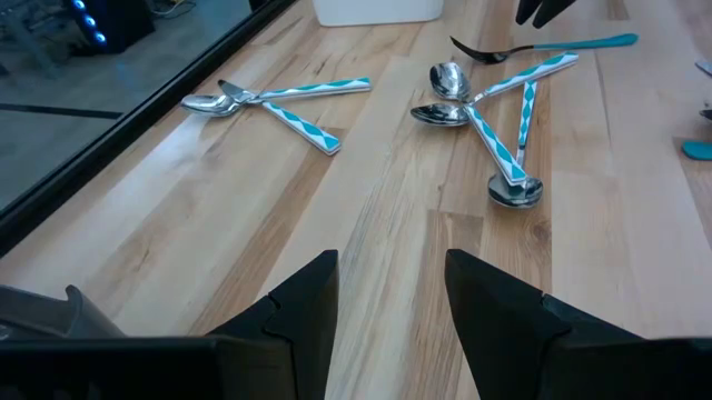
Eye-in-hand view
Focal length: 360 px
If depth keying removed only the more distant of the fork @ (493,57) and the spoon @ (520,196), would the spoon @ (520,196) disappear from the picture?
no
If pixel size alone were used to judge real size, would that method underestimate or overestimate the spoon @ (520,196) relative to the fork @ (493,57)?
overestimate
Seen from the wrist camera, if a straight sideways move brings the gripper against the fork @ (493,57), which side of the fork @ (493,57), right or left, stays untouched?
right
